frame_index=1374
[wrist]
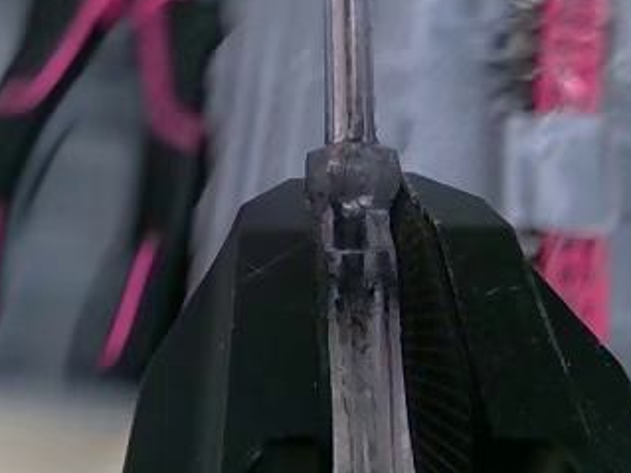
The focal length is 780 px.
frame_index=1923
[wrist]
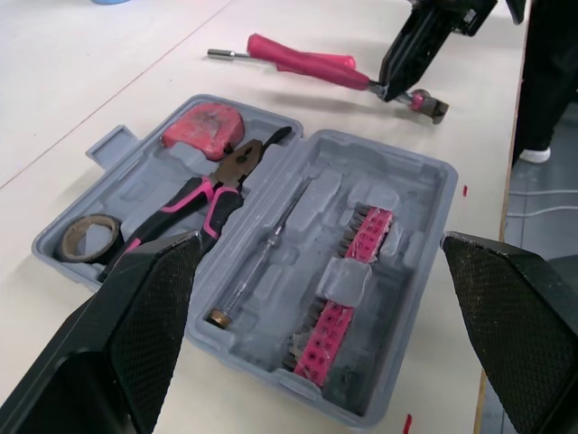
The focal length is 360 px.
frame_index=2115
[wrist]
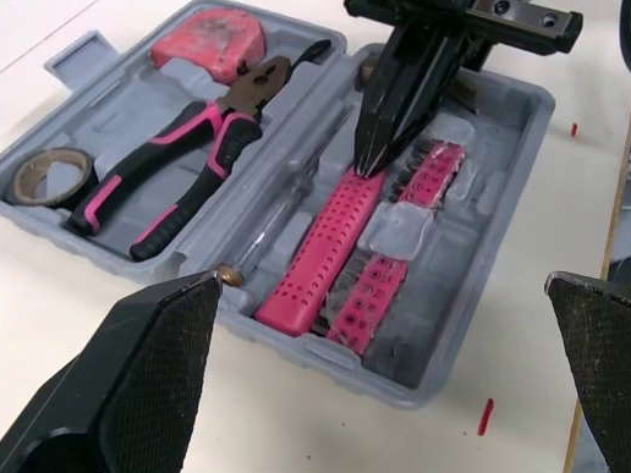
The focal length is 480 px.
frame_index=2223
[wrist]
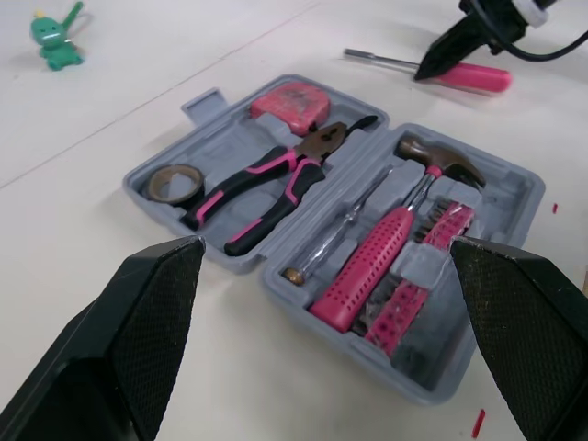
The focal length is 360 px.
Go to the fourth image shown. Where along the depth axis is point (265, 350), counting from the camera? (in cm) 20.2
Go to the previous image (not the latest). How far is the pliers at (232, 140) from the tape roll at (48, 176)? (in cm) 9.9
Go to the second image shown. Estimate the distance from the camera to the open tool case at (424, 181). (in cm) 27.4
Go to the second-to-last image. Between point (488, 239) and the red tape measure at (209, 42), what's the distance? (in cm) 21.0
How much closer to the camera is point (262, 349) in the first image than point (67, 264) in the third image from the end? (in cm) 17.2
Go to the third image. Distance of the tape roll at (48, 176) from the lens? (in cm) 26.0
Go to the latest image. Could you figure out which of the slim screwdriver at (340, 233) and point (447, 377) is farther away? slim screwdriver at (340, 233)
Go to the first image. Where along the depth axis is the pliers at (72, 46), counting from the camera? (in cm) 18.8
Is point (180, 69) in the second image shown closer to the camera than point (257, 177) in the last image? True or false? false
